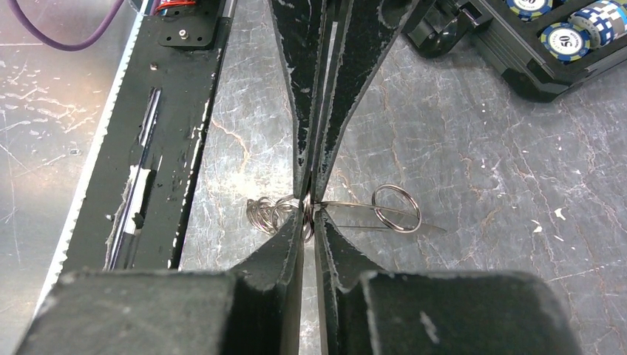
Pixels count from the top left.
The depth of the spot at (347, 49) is 9.0 centimeters.
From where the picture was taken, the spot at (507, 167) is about 30.4 centimeters away.
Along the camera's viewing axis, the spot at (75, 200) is 34.0 centimeters out.
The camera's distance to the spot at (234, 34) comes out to 38.9 centimeters.
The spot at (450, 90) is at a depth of 33.5 centimeters.
